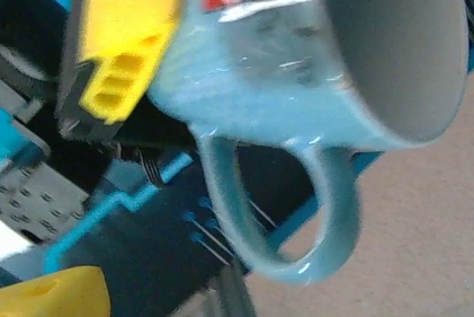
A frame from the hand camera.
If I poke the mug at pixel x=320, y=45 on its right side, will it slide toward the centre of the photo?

yes

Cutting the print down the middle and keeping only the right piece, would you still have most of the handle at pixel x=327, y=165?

yes

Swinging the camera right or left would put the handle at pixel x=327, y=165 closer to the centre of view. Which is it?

right

